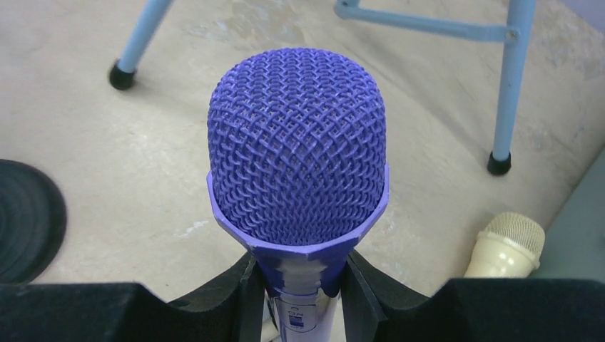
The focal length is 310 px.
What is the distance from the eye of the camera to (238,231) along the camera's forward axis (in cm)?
7.3

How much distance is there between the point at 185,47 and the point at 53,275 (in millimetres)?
228

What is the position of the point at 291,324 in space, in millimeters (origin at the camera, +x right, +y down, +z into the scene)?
(-7, 62, 128)

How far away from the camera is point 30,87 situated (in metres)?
0.272

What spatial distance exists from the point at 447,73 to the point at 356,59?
3.96 inches

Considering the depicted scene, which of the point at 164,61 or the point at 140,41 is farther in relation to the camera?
the point at 164,61

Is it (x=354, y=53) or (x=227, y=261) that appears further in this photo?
(x=354, y=53)

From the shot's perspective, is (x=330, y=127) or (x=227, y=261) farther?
(x=227, y=261)

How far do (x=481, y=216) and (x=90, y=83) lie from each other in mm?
389

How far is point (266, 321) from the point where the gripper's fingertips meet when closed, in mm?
139

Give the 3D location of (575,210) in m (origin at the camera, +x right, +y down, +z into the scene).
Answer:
(0.246, 0.033, 0.281)

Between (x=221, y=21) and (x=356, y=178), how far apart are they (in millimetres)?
303

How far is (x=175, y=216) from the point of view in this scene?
265mm

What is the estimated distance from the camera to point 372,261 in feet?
0.912

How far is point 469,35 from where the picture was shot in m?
0.207

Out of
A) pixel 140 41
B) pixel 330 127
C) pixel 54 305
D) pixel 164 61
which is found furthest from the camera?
pixel 164 61

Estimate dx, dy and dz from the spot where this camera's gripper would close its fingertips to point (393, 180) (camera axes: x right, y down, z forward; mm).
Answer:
(84, -30, 150)

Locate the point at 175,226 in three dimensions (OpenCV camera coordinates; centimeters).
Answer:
(-11.3, 4.5, 26.3)

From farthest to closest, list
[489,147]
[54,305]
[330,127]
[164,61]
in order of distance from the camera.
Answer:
1. [489,147]
2. [164,61]
3. [330,127]
4. [54,305]

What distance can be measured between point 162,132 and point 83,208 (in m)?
0.090

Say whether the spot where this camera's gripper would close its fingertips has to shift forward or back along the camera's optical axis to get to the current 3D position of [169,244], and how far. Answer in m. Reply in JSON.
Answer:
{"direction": "forward", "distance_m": 0.114}

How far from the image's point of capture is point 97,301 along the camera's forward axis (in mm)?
33

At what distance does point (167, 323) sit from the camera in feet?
0.144

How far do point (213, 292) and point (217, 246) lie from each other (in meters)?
0.193

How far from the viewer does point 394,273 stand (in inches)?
10.95

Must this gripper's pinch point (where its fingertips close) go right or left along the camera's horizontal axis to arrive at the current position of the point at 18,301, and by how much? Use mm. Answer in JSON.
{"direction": "left", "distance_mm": 28}

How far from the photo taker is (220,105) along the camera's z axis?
6.5cm
